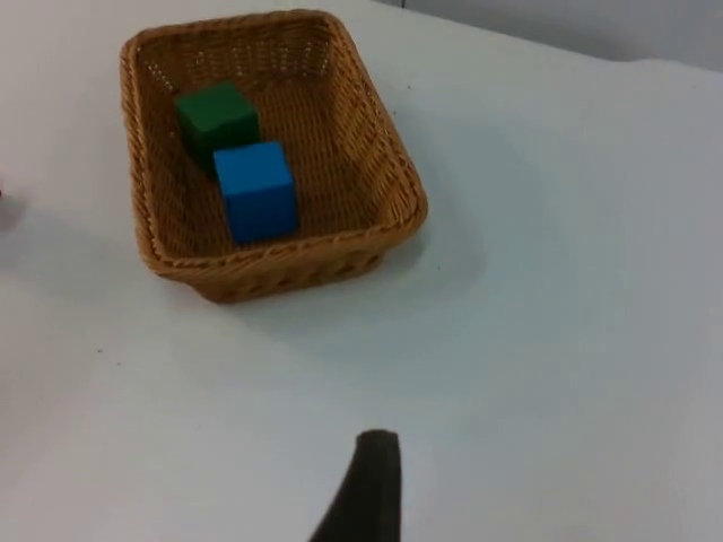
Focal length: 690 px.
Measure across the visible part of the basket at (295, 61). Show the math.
Real size ≈ 19.6 cm
Opposite edges: (131, 173), (397, 137)
Size in pixels = sqrt((397 - 131)^2 + (173 - 137)^2) = 268 px
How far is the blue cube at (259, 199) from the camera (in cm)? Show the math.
Real size ≈ 7.1 cm
Opposite edges: (248, 146), (268, 239)
Size in pixels = sqrt((268 - 248)^2 + (239 - 146)^2) = 95 px
Depth = focal length * real size / size in pixels = 690 * 7.1 / 95 = 51.6 cm
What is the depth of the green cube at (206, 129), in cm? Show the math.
Real size ≈ 6.4 cm
Opposite edges: (185, 146), (244, 99)
Size in pixels = sqrt((244 - 185)^2 + (146 - 99)^2) = 75 px
Depth = focal length * real size / size in pixels = 690 * 6.4 / 75 = 58.9 cm
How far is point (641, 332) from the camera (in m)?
0.484
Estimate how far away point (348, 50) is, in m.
0.593
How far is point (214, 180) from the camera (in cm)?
57.0
